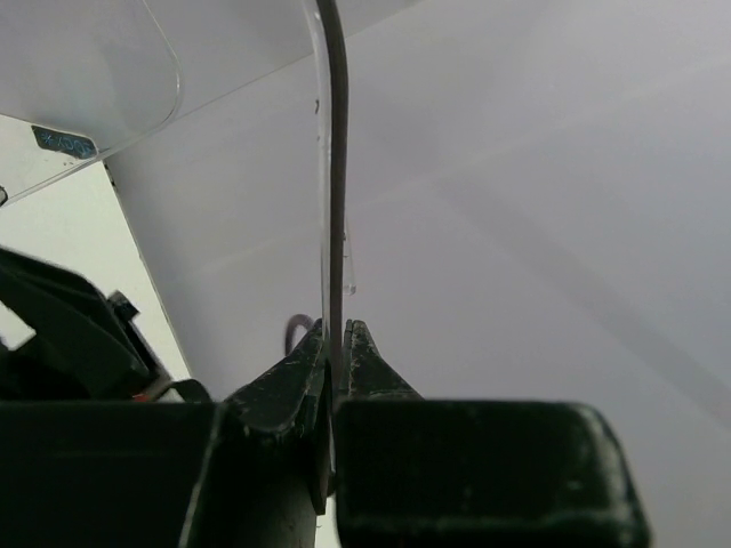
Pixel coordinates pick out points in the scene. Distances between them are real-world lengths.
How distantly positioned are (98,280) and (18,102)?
233 millimetres

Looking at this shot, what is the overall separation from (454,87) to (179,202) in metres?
0.47

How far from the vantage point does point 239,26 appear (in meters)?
0.55

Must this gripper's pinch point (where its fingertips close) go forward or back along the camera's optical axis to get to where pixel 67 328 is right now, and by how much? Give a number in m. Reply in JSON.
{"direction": "forward", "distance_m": 0.047}

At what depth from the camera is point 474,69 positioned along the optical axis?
66.0 centimetres

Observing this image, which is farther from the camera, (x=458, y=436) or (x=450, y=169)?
(x=450, y=169)

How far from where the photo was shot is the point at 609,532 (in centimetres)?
2.9

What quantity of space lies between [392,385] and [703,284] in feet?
2.41

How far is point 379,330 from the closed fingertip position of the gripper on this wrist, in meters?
0.57

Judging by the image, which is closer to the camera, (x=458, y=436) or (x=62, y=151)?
(x=458, y=436)

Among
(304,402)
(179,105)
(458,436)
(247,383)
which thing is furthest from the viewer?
(247,383)

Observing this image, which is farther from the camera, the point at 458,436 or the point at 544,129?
the point at 544,129

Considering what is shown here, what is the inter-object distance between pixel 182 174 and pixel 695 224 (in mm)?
785

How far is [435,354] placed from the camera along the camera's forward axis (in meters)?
0.70

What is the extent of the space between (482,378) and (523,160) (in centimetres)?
33.5

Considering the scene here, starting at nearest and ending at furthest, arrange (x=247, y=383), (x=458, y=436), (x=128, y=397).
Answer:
(x=458, y=436) → (x=128, y=397) → (x=247, y=383)

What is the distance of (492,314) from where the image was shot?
68.4 centimetres

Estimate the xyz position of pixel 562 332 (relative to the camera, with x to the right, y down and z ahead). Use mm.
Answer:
(309, 82, 671)

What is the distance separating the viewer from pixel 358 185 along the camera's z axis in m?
0.70

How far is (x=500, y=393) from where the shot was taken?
2.269 feet

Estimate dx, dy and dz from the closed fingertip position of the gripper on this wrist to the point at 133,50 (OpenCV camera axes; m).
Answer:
(-0.260, -0.287, 0.376)

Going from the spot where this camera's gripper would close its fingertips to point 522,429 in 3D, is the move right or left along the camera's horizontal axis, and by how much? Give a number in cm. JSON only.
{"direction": "right", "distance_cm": 1.7}

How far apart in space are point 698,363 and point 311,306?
58.2 cm

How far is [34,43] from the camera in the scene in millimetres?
457

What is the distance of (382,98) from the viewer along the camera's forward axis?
0.68 meters

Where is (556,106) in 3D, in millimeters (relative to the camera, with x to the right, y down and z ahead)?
(291, -250, 647)

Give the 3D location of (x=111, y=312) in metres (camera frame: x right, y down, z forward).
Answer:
(-0.130, 0.018, 0.236)
